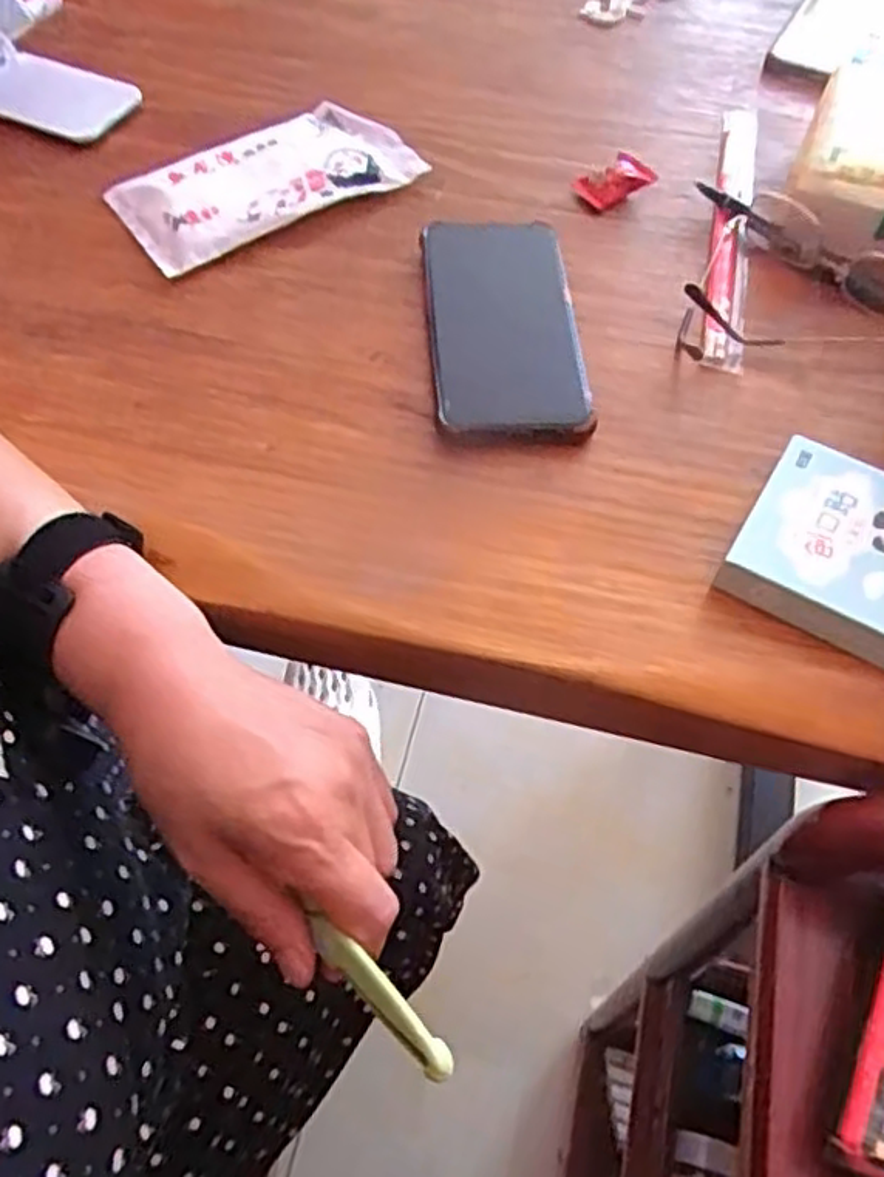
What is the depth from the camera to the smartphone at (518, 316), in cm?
47.0
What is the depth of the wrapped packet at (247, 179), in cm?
54.1
